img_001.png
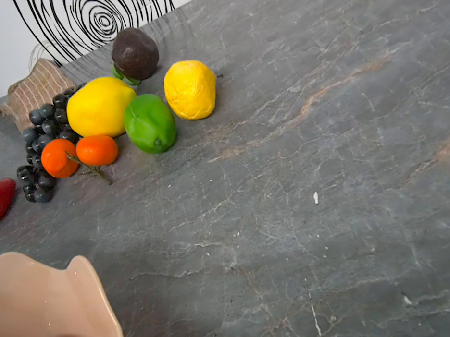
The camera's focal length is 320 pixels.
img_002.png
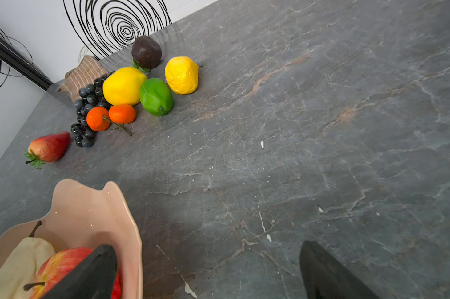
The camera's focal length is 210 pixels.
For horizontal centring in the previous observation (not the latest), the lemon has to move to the right.
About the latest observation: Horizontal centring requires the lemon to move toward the right.
